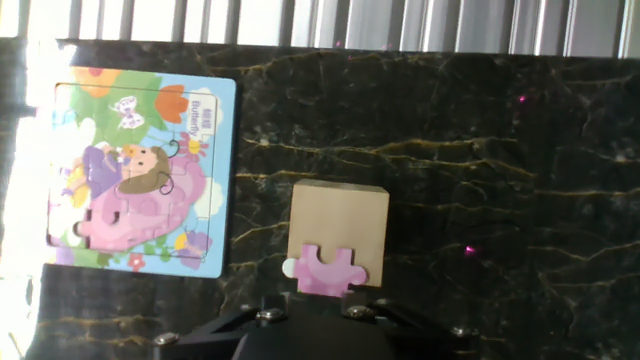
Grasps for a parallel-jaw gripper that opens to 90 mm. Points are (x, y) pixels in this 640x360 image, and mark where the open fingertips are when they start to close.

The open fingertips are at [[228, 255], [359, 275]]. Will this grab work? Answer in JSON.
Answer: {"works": false, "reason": "finger_hits_object"}

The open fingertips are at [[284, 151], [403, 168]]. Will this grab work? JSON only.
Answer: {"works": false, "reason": "slips"}

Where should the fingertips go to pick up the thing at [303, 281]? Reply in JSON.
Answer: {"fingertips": [[276, 227], [396, 240]]}

